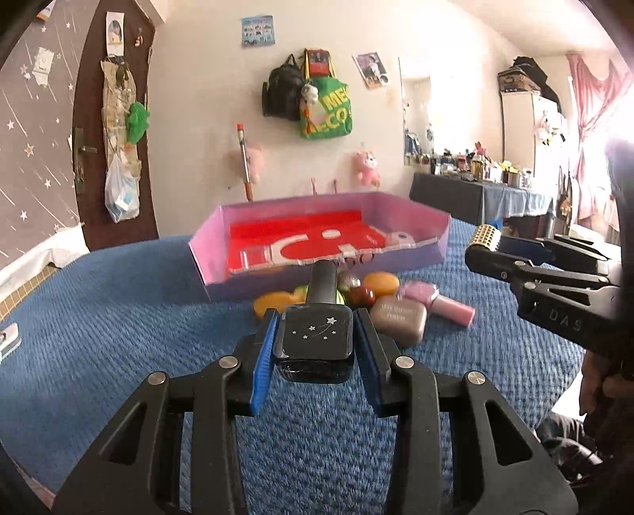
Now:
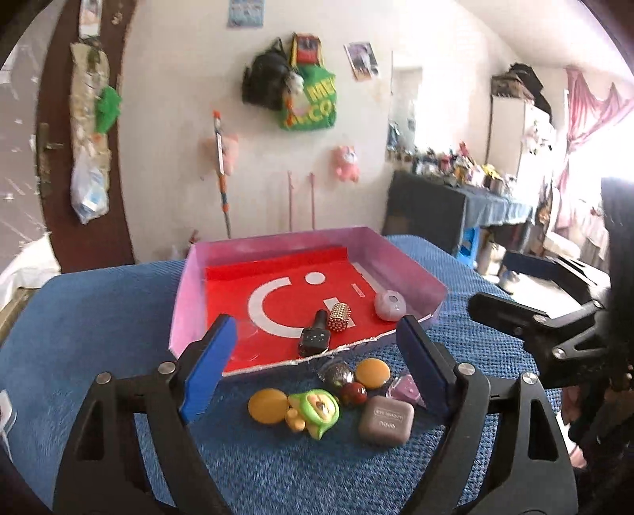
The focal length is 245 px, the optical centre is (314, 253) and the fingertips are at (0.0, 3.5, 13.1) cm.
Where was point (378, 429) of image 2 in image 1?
[386, 319]
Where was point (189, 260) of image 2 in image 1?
[213, 215]
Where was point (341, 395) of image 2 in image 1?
[349, 295]
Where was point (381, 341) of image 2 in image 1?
[389, 258]
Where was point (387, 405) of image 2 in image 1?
[396, 302]
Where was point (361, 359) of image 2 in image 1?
[370, 273]
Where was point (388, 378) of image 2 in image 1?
[396, 286]
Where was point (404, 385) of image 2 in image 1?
[414, 288]
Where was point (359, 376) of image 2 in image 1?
[368, 283]
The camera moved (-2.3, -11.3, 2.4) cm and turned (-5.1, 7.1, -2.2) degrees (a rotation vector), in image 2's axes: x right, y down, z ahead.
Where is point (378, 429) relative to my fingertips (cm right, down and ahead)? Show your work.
Match in image 1: (386, 319)
Lens distortion: too large to triangulate
Estimated depth ≈ 16.4 cm
Right of the camera ≈ 5.4 cm
Down from the camera ≈ 15.0 cm
From the fingertips = (right, down, depth) - fingertips = (5.4, 15.0, 16.4) - (0.0, 3.5, 13.1) = (5.4, 11.5, 3.3) cm
If I closed now, would that point be between the fingertips? no
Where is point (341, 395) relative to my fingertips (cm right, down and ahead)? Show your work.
Match in image 1: (349, 295)
Lens distortion: too large to triangulate
Estimated depth ≈ 20.1 cm
Right of the camera ≈ 2.5 cm
Down from the camera ≈ 13.3 cm
From the fingertips = (right, down, depth) - fingertips = (2.5, 13.3, 20.1) - (0.0, 3.5, 13.1) = (2.5, 9.8, 7.0) cm
If I closed now, would that point be between the fingertips? no
